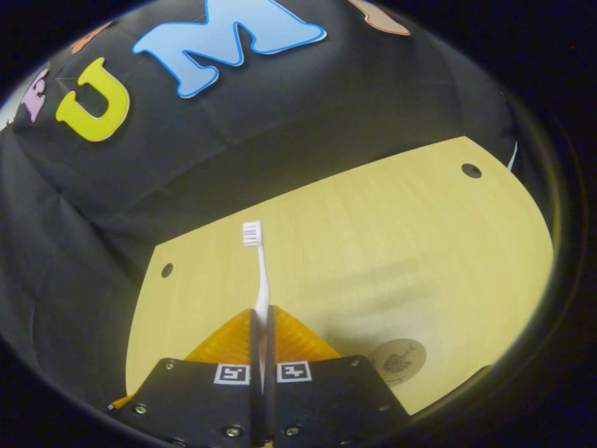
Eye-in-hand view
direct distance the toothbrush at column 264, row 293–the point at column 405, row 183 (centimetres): 41
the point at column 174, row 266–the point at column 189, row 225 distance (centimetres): 21
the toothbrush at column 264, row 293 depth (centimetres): 15
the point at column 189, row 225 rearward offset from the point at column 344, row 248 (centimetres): 29
